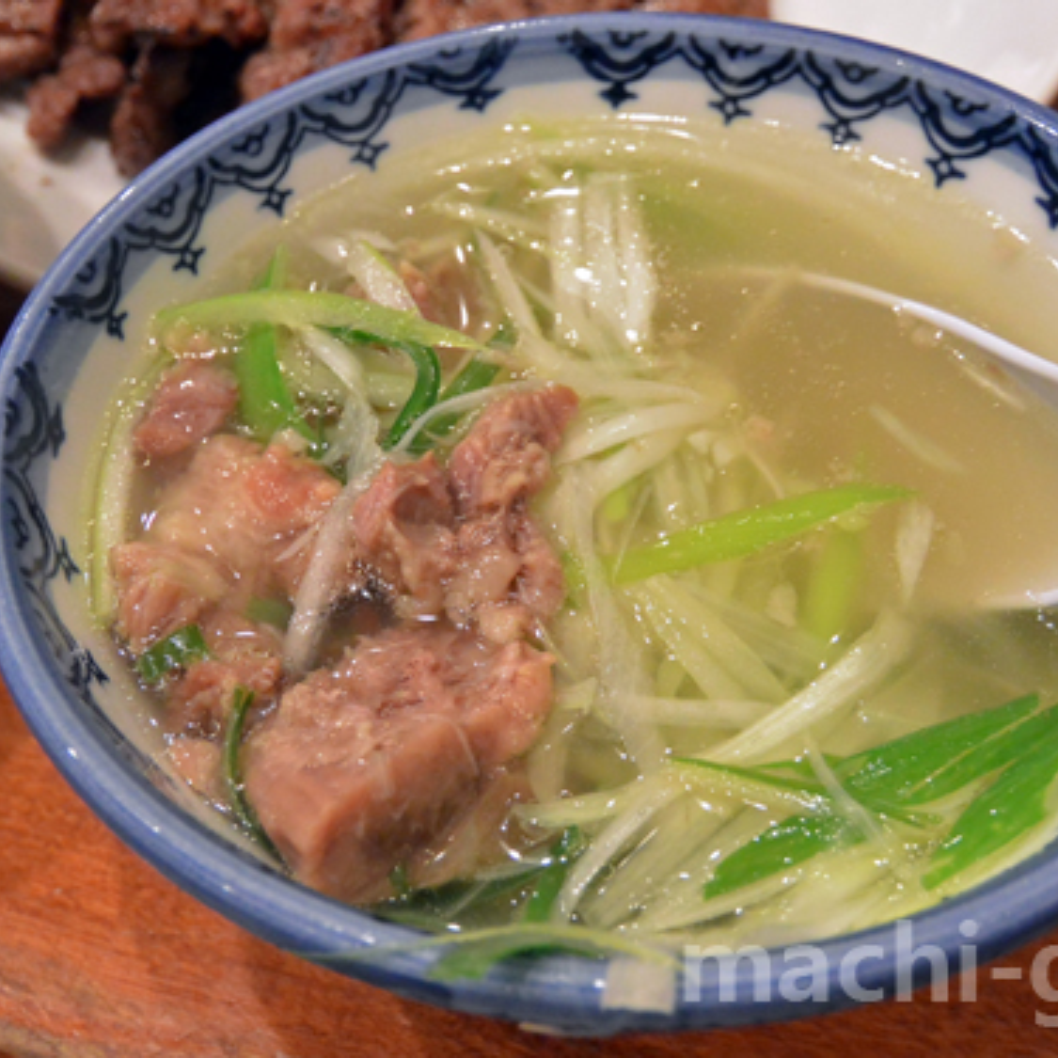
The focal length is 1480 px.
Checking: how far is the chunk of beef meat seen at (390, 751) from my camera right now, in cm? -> It's about 13.1 centimetres away.
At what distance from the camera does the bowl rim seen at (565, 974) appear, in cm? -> The bowl rim seen at (565, 974) sits about 11.5 centimetres away.
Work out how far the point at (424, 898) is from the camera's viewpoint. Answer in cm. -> The point at (424, 898) sits about 13.2 centimetres away.
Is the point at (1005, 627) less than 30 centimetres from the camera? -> yes
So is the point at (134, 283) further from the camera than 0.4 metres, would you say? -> no
